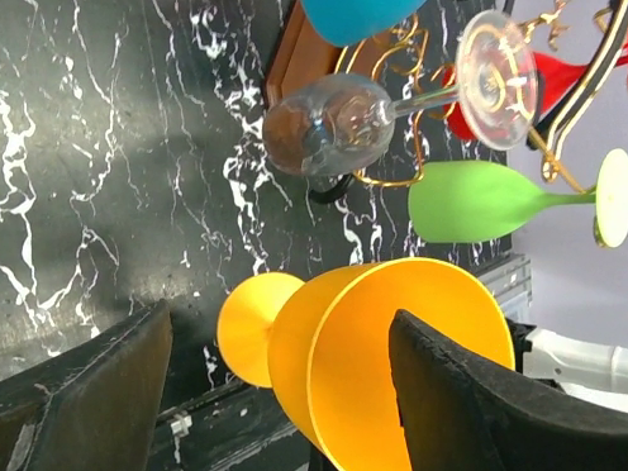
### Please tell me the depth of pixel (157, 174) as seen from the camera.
425 millimeters

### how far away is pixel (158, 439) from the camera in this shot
434 millimeters

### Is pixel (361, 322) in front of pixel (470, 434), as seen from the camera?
No

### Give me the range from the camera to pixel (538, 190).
432 millimeters

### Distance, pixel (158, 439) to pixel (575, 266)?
702 millimeters

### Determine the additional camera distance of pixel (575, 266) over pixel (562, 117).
484 millimeters

